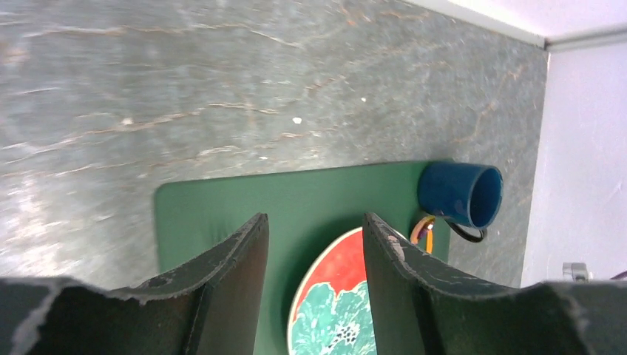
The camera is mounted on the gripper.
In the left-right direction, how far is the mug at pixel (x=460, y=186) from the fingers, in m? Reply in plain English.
Lining my fingers up with the mug at pixel (x=460, y=186) takes a sideways move of 0.190m right.
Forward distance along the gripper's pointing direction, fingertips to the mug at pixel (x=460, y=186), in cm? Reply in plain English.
The mug at pixel (x=460, y=186) lies ahead of the gripper tips, along the gripper axis, by 17.7cm.
